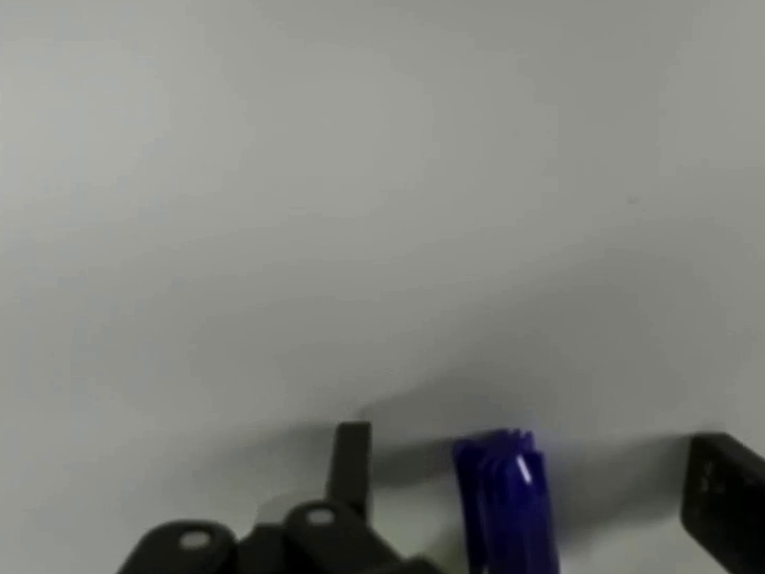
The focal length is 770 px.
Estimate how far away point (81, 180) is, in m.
0.148
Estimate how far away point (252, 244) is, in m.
0.151
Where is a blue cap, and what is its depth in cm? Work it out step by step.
Pixel: (499, 462)
Edge pixels: (465, 527), (551, 515)
Apparent size = sqrt((551 - 465)**2 + (527 - 515)**2) = 87 px
Actual size ~ 1.9 cm
Depth = focal length * actual size / apparent size = 770 * 1.9 / 87 = 16.8 cm
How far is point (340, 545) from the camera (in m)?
0.114
